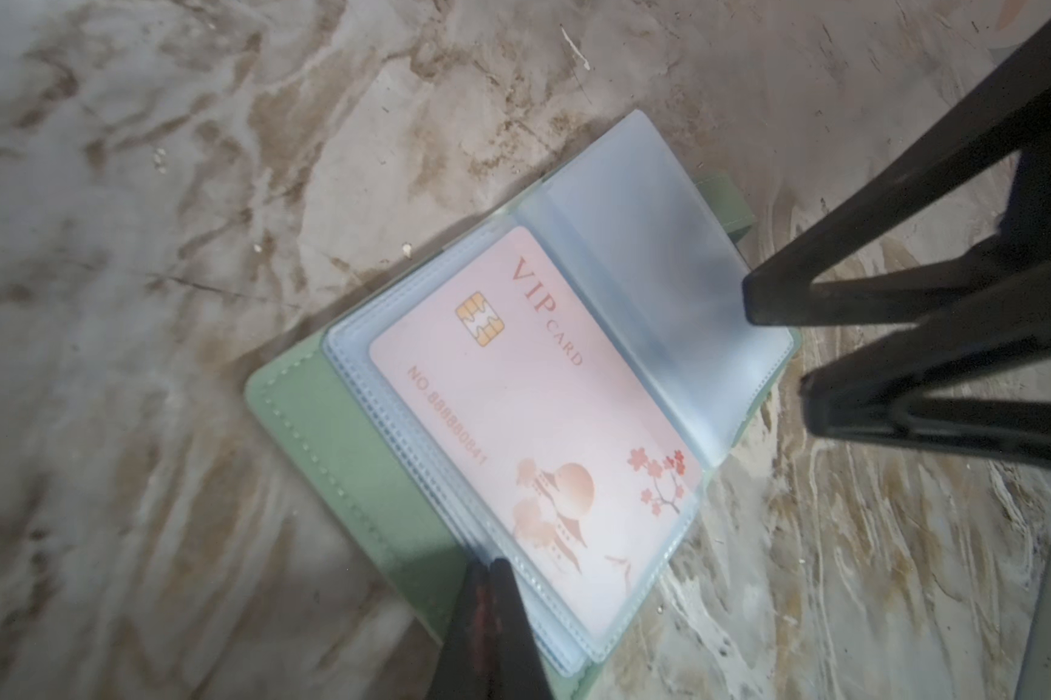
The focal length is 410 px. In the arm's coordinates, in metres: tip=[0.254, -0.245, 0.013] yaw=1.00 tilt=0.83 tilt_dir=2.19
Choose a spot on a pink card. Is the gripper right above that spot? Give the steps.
Pink card: pixel (504, 367)
Spot straight below the gripper: (472, 587)
Error right in the picture ≈ 0.003 m
Error up in the picture ≈ 0.048 m
Picture right, in the arm's axes = (cos(yaw), sin(yaw)) = (cos(1.00), sin(1.00)) = (0.540, 0.841)
Picture up, in the arm's axes = (-sin(yaw), cos(yaw)) = (-0.841, 0.540)
Move = error right * picture right + error up * picture up = 0.003 * (0.540, 0.841) + 0.048 * (-0.841, 0.540) = (-0.039, 0.028) m
Target = tip + move = (0.254, -0.245) + (-0.039, 0.028) = (0.215, -0.217) m
Distance to move = sqrt((-0.039)^2 + 0.028^2) = 0.048 m
Lined up (within 0.02 m)? 0.048 >= 0.02, so no
